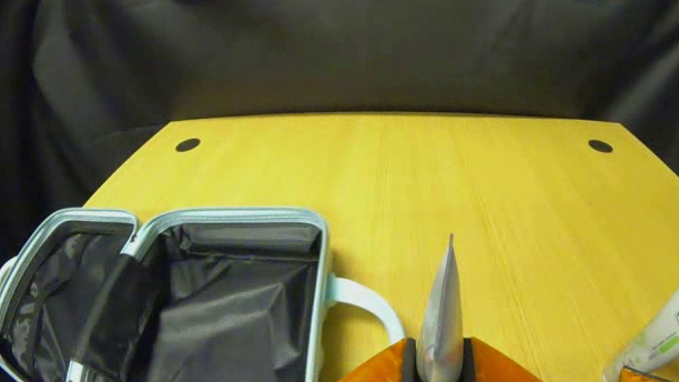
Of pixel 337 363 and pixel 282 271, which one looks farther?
pixel 282 271

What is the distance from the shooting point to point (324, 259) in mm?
310

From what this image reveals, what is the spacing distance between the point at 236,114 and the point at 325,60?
0.835ft

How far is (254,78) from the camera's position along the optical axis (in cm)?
71.6

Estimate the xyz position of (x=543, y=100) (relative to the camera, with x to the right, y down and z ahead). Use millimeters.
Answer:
(424, -230, 648)

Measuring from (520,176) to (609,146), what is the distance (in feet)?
0.907

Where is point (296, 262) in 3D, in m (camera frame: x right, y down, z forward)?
(-0.049, 0.086, 0.380)

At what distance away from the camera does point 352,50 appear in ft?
2.125

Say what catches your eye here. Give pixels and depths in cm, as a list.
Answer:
- open suitcase (180, 315): 33.8 cm

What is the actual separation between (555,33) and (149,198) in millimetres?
833

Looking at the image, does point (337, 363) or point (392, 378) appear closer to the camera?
point (392, 378)

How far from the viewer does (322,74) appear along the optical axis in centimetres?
69.3

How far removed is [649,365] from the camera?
0.489ft

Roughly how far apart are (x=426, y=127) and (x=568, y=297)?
1.533 ft

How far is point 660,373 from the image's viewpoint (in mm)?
195

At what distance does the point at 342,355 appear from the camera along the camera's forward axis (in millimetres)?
294

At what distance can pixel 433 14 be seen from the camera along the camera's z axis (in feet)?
1.873

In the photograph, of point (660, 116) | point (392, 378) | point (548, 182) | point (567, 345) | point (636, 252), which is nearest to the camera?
point (392, 378)
